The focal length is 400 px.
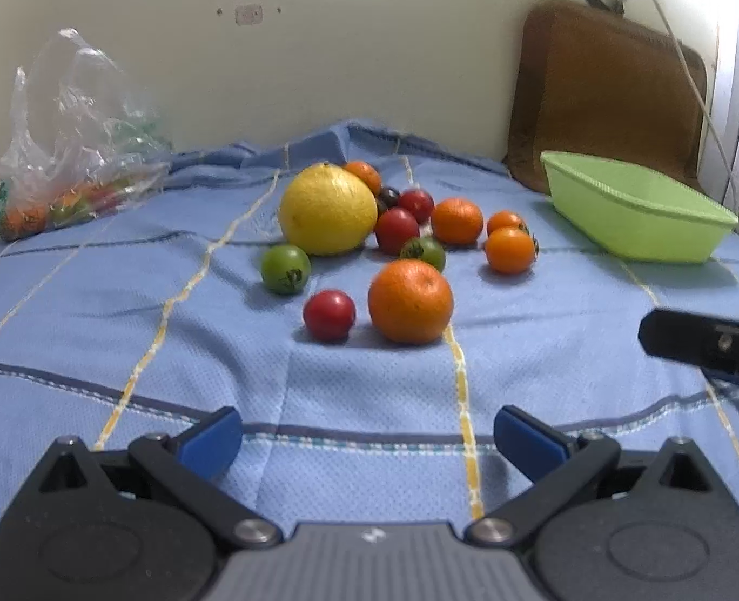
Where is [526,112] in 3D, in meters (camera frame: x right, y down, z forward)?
(0.214, -0.260, 0.480)

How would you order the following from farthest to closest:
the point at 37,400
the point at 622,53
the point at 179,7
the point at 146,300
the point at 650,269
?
the point at 622,53, the point at 179,7, the point at 650,269, the point at 146,300, the point at 37,400

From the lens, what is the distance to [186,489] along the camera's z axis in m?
0.067

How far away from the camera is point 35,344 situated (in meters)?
0.189

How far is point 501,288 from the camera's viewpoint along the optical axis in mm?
243

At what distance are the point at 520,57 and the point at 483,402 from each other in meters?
0.483

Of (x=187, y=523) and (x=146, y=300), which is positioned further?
(x=146, y=300)

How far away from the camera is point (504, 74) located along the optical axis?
1.519 feet

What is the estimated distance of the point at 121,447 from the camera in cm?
14.0

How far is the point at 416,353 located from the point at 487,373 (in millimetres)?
35

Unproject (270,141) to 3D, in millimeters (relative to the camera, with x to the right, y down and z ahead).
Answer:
(-134, -216, 503)

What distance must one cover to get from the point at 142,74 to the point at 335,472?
556 millimetres

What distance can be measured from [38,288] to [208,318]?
0.185 meters

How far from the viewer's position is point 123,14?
36.6cm

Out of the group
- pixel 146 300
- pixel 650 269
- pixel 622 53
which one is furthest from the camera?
pixel 622 53

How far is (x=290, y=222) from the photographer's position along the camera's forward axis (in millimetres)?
257

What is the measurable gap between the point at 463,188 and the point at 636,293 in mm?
230

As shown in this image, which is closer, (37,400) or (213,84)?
(37,400)

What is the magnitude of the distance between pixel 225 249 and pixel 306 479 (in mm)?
195

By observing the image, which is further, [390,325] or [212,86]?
[212,86]

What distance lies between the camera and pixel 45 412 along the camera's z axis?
14.9 centimetres

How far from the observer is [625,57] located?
41.2 centimetres

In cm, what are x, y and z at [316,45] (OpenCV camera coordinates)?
(-6.8, -32.4, 43.5)
